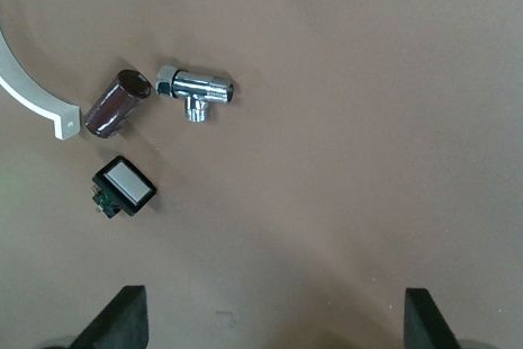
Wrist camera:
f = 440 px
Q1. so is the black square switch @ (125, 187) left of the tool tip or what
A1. Yep

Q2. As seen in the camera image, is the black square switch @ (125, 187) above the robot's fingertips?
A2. Yep

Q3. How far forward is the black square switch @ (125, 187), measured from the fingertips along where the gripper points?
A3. Approx. 9.1 in

